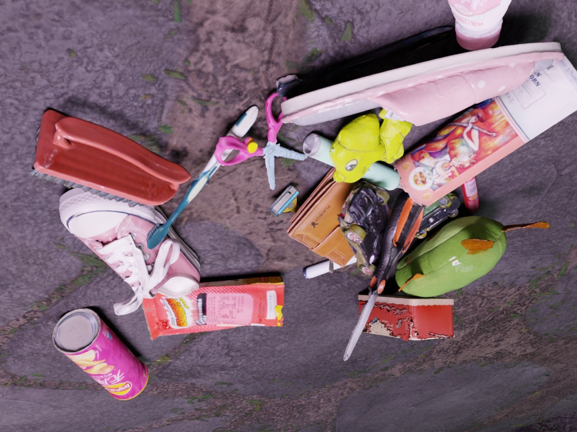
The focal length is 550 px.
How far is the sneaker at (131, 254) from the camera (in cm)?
65.4
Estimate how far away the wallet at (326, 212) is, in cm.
71.0
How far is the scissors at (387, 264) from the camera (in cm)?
70.2
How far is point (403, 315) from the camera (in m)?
0.855
